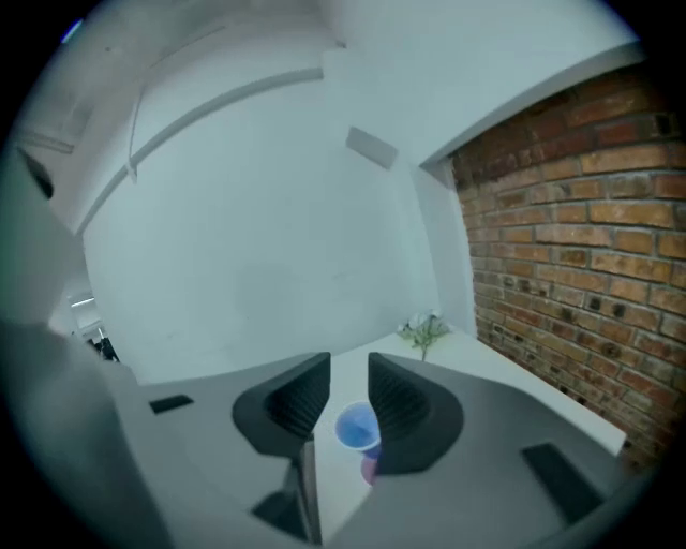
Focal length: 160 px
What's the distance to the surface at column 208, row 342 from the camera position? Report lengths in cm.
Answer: 66.8
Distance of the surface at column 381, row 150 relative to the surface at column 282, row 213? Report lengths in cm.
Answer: 50.4
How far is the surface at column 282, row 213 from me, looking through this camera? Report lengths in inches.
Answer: 25.8
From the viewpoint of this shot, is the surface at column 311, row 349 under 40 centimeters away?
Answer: no
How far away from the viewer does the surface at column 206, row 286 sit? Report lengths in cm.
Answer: 63.9
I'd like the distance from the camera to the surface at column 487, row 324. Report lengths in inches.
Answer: 24.2
